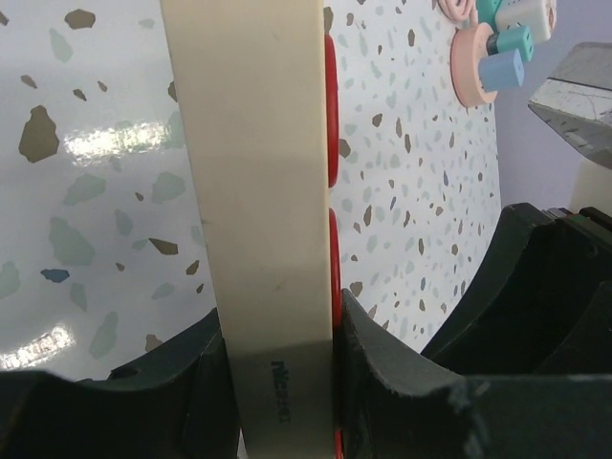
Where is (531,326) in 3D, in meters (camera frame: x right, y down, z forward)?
(0.096, 0.041, 0.162)

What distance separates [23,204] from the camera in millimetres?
163

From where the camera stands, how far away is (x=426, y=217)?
1.451 feet

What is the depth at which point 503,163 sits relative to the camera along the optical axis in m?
0.64

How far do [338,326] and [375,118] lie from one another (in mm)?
290

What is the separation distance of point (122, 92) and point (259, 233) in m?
0.16

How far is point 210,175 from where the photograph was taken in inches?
2.79

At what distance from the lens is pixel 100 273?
0.614 feet

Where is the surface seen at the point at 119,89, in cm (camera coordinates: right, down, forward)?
(-9.9, -7.3, 18.9)

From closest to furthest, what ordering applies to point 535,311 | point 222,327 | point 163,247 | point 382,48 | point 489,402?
point 489,402, point 222,327, point 535,311, point 163,247, point 382,48

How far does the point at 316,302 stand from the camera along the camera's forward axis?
86 mm

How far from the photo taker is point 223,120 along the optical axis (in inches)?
2.62

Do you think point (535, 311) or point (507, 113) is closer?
point (535, 311)

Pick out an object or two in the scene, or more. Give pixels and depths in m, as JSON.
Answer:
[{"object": "socket", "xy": [253, 172], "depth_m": 0.071}]

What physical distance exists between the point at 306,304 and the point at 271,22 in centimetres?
5.7

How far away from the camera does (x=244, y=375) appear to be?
0.10 meters

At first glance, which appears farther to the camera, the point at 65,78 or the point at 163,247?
the point at 163,247

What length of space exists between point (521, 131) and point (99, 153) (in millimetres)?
626
